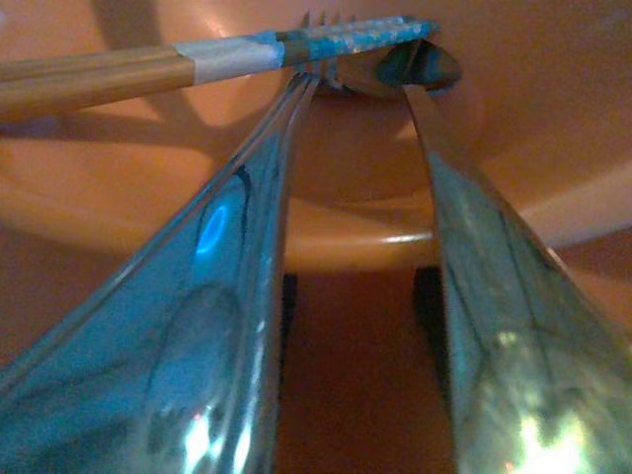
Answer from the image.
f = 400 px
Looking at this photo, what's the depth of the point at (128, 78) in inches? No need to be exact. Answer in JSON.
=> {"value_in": 4}
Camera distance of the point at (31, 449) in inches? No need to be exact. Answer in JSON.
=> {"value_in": 2}
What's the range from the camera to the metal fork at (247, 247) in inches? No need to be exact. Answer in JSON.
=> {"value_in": 2}
